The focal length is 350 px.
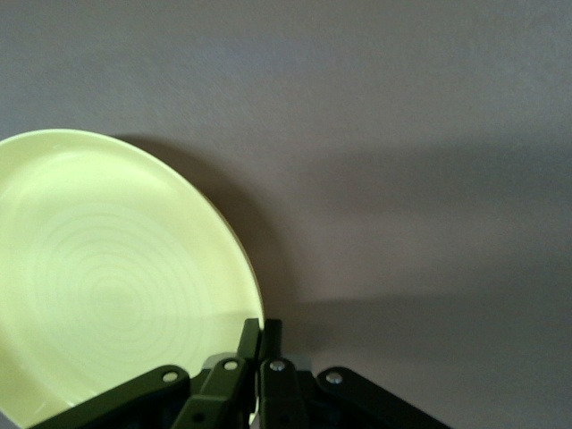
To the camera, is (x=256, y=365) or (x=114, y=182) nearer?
(x=256, y=365)

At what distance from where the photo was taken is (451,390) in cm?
17.4

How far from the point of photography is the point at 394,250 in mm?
163

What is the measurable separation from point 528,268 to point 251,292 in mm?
128

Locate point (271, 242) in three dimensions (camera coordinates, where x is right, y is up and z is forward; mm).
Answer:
(-8, -13, 171)

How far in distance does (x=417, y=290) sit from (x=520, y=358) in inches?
2.38

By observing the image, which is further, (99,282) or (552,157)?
(99,282)

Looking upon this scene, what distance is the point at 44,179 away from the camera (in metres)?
0.173

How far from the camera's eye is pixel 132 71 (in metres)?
0.164

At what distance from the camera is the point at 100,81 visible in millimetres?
167

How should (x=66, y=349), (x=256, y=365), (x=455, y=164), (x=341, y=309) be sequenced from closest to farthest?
(x=256, y=365), (x=455, y=164), (x=341, y=309), (x=66, y=349)

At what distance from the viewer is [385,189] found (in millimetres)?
158

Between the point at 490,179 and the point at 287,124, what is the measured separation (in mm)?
93

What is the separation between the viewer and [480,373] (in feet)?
0.559

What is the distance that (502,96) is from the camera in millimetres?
144

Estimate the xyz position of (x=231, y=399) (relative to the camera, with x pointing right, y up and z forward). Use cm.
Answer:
(-1.6, -5.2, 9.7)

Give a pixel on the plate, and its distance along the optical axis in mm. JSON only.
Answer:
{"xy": [107, 278], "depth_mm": 183}

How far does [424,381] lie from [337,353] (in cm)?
4.6
